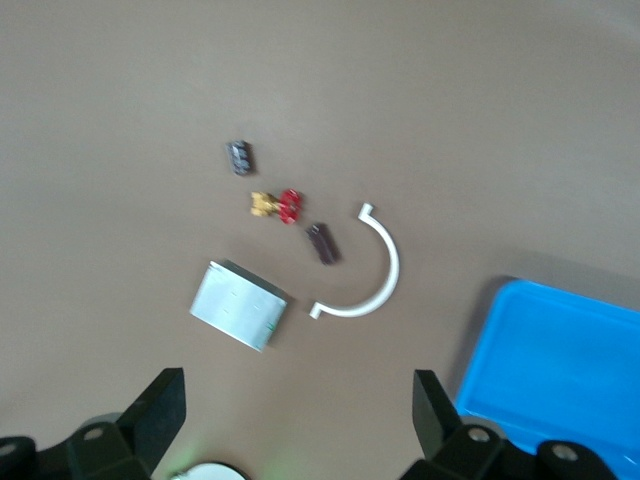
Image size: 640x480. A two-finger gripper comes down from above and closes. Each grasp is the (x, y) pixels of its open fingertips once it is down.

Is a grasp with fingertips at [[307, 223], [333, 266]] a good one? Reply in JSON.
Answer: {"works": true}

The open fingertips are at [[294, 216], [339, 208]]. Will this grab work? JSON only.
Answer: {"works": false, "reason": "misses"}

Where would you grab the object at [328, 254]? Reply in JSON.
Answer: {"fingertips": [[311, 249], [334, 237]]}

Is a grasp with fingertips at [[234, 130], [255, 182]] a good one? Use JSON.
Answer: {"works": true}

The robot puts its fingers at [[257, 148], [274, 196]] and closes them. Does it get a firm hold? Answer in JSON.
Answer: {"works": false, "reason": "misses"}

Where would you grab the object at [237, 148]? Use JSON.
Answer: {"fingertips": [[229, 161], [255, 155]]}

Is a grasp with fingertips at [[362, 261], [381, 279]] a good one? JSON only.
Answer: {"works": false, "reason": "misses"}

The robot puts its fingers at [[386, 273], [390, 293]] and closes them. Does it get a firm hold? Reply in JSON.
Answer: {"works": false, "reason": "finger_hits_object"}

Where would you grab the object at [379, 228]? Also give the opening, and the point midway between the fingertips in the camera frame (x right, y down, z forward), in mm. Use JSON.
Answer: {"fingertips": [[379, 279], [397, 288]], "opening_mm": 32, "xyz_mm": [102, 61, 605]}

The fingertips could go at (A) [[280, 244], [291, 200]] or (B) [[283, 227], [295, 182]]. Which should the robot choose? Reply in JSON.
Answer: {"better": "B", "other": "finger_hits_object"}

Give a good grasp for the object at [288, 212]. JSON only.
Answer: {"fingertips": [[277, 204], [304, 207]]}

